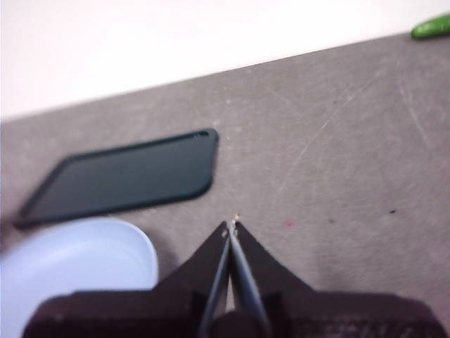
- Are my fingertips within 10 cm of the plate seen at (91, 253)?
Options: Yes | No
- No
